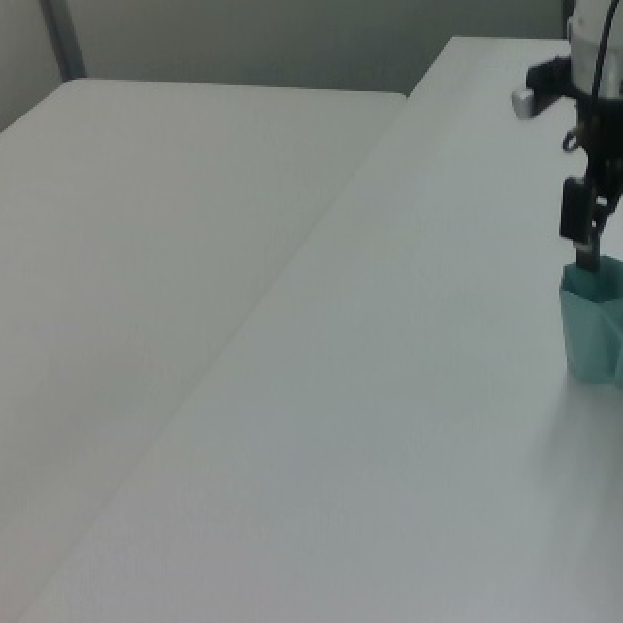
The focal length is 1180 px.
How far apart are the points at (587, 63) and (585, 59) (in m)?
0.004
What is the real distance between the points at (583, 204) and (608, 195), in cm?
4.3
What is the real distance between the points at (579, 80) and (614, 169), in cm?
9.2
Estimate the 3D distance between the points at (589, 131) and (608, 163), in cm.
3.5
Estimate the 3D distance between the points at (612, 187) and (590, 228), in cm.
4.3
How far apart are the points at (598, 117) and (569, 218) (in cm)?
9.4
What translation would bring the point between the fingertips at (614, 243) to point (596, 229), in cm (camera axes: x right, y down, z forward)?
-2.8, -0.6, -6.6
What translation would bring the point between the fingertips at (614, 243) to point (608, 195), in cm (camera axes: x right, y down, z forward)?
-1.8, -3.8, -6.5
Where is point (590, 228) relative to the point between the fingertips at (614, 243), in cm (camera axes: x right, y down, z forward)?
-3.5, -0.7, -7.6
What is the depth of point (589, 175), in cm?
104.4
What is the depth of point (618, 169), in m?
1.061
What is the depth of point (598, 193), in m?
1.076
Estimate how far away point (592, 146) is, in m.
1.040
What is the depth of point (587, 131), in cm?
103.7
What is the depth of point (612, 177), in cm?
105.8
